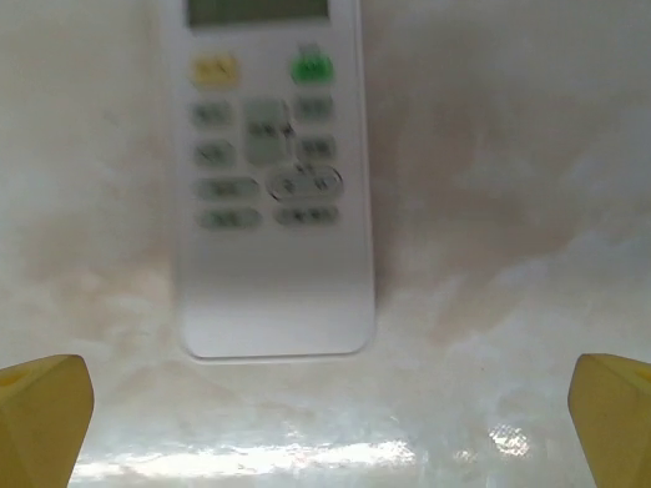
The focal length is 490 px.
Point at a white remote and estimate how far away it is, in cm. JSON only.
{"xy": [260, 25], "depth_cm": 14.2}
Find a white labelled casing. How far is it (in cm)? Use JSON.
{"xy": [268, 291], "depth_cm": 14.5}
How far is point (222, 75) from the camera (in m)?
0.143
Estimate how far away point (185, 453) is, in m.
0.148
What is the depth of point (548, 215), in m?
0.140
